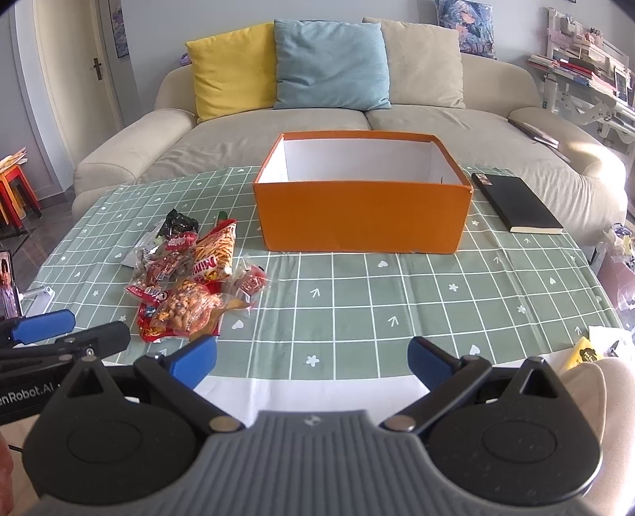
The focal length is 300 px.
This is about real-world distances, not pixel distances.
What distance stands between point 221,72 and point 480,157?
1021mm

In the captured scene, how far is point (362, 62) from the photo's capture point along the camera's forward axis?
902mm

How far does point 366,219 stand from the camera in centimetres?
39.4

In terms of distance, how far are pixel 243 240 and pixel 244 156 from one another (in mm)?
370

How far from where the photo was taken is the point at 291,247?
43.8 centimetres

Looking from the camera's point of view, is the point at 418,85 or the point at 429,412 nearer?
the point at 429,412

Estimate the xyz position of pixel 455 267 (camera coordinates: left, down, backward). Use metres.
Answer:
(-0.204, -0.001, -0.401)

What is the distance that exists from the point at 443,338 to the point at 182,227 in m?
0.448

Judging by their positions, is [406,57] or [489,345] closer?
[489,345]

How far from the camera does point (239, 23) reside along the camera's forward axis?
3.460 ft

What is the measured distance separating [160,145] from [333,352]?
99.6cm

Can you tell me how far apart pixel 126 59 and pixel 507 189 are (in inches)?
119.26

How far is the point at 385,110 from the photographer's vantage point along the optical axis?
36.87 inches

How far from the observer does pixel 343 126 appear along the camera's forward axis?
83.8 centimetres

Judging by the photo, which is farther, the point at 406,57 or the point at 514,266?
the point at 406,57

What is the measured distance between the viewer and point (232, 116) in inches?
40.27

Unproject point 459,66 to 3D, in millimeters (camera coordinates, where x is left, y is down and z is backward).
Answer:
(-613, -854, -937)

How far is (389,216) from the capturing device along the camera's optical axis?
387 mm

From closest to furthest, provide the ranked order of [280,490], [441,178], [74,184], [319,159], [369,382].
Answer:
[280,490] < [369,382] < [441,178] < [319,159] < [74,184]

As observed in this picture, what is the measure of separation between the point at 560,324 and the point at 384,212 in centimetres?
30.6

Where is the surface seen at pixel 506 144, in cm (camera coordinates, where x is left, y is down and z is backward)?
(-59.9, -38.7, -73.0)

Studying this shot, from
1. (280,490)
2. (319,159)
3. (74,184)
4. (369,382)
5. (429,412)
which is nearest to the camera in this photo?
(280,490)

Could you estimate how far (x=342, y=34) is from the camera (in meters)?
0.874
